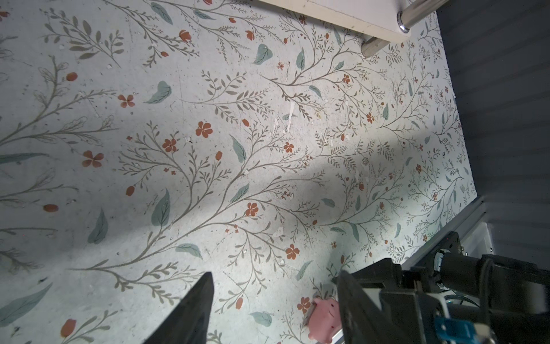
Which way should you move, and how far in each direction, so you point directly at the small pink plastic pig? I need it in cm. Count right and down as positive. +5.9, +15.8
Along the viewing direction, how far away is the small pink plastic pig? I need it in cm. 22.3
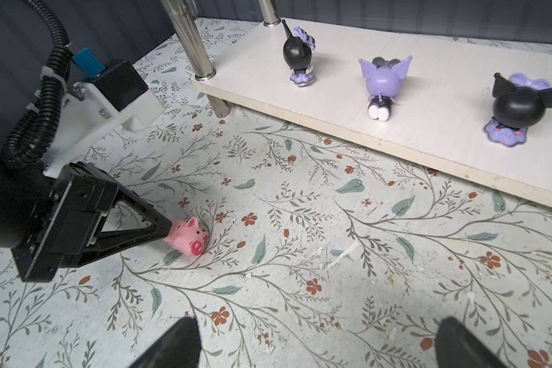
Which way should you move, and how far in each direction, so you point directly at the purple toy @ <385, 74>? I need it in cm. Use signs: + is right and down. +7.1, -3.8
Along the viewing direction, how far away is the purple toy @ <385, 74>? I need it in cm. 28.5
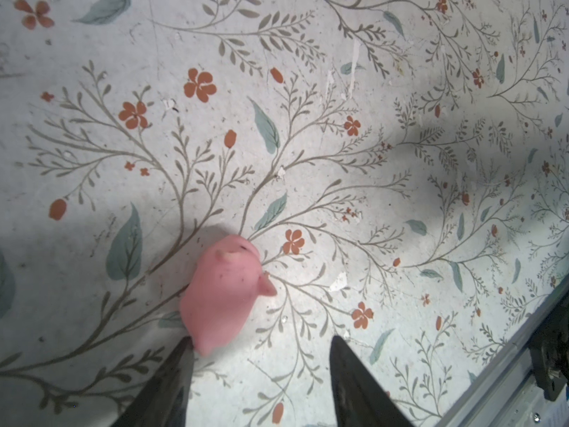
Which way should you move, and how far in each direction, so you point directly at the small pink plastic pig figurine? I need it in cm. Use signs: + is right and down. -1.3, -1.8
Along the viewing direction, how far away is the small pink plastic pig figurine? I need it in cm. 10.1
